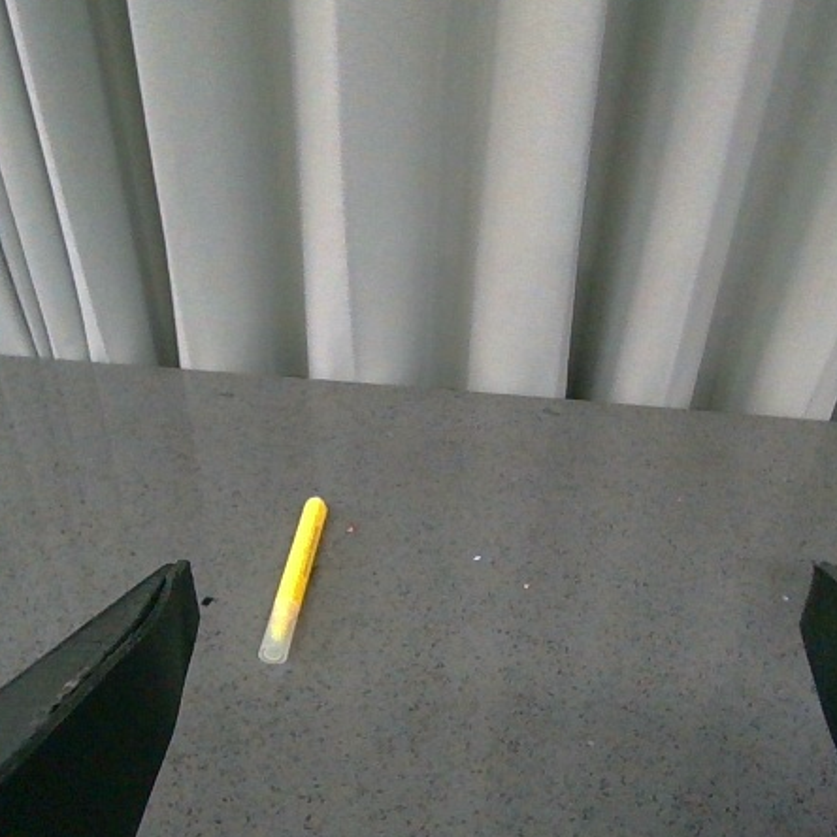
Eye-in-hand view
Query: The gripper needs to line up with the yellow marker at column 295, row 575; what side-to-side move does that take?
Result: left: 8.4 centimetres
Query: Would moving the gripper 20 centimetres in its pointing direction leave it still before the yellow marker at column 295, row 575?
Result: yes
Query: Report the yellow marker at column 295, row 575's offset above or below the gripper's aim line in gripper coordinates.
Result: down: 22.3 centimetres
